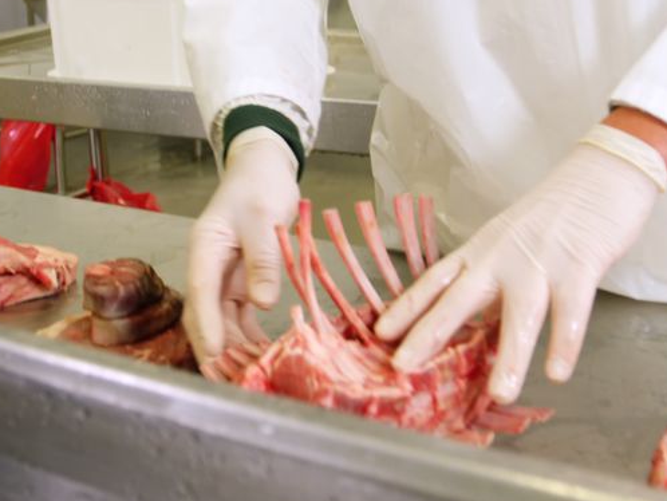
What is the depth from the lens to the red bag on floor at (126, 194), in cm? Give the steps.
Opposite edges: (87, 179), (161, 210)
Actual size across the view ≈ 18.1 cm
Apparent size = √((161 − 87)² + (210 − 179)²) = 80 px
Focal length ≈ 1060 px
Depth = focal length × actual size ÷ apparent size = 1060 × 18.1 ÷ 80 = 239.8 cm
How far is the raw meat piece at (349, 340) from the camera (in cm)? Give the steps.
Opposite edges: (218, 362), (550, 414)
Actual size across the view ≈ 27.4 cm
Apparent size = √((550 − 218)² + (414 − 362)²) = 336 px
Depth = focal length × actual size ÷ apparent size = 1060 × 27.4 ÷ 336 = 86.4 cm
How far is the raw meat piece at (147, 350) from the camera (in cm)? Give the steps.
Opposite edges: (39, 330), (197, 365)
Actual size across the view ≈ 16.0 cm
Apparent size = √((197 − 39)² + (365 − 330)²) = 162 px
Depth = focal length × actual size ÷ apparent size = 1060 × 16.0 ÷ 162 = 104.7 cm
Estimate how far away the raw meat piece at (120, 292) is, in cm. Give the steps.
Opposite edges: (81, 289), (169, 289)
Actual size across the view ≈ 8.8 cm
Apparent size = 169 − 81 = 88 px
Depth = focal length × actual size ÷ apparent size = 1060 × 8.8 ÷ 88 = 106.0 cm
